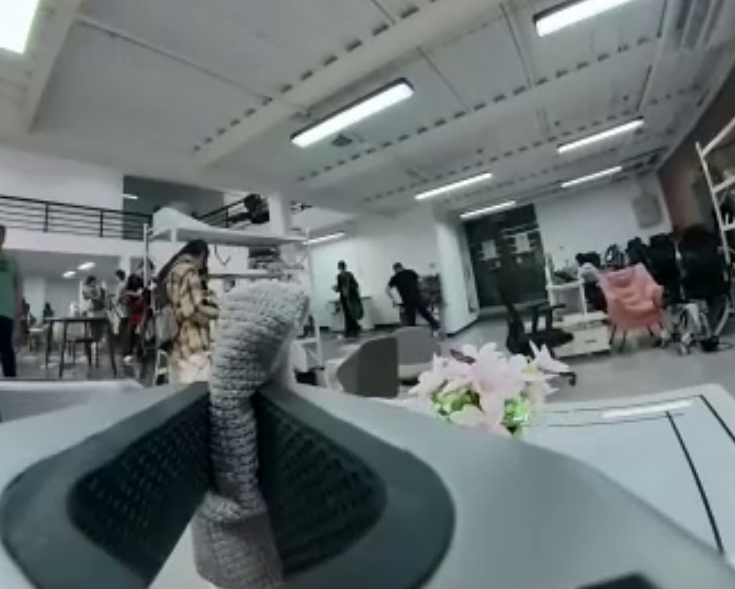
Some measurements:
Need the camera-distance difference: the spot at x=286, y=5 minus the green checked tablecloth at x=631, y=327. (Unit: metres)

no green checked tablecloth in view

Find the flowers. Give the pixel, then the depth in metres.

x=487, y=389, 0.47 meters

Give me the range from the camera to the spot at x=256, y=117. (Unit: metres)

2.91 meters

